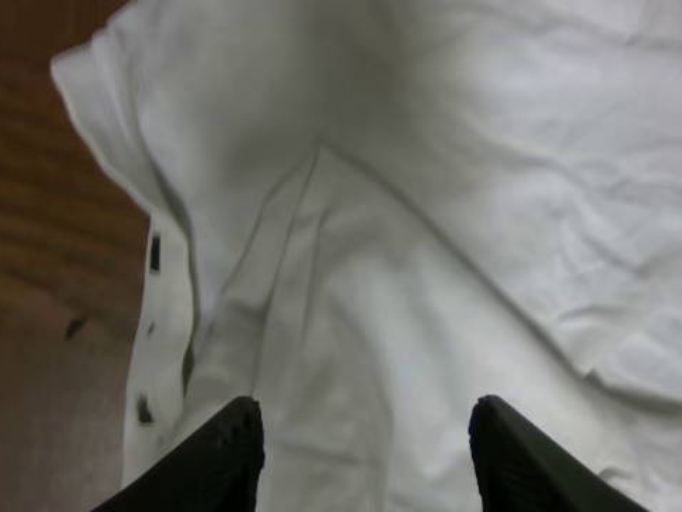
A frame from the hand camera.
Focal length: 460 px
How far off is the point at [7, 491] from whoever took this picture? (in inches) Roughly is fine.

The z-distance from the camera to the point at [7, 491] is 7 in.

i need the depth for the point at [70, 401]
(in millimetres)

The distance from the camera to the point at [70, 401] is 170 mm.

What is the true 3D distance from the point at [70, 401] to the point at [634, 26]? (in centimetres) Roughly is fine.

Measured point to point, the point at [70, 401] and the point at [634, 26] are 29 cm apart.

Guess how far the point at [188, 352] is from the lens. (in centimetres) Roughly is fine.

The point at [188, 352] sits 18 cm from the camera.

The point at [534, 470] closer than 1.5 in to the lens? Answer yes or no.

no

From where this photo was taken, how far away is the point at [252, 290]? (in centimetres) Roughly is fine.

The range from the camera to the point at [252, 290] is 18 cm.

